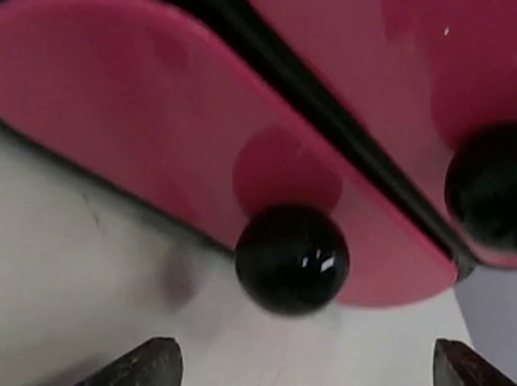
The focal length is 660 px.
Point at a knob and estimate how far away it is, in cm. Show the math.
Pixel: (512, 189)
Edge pixels: (512, 124), (512, 251)
Apparent span = 251 - 124 = 127 px
Physical span: about 2.8 cm
Depth = focal length * physical span / apparent span = 660 * 2.8 / 127 = 14.6 cm
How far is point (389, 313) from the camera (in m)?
0.33
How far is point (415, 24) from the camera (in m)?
0.11
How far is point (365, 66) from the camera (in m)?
0.12
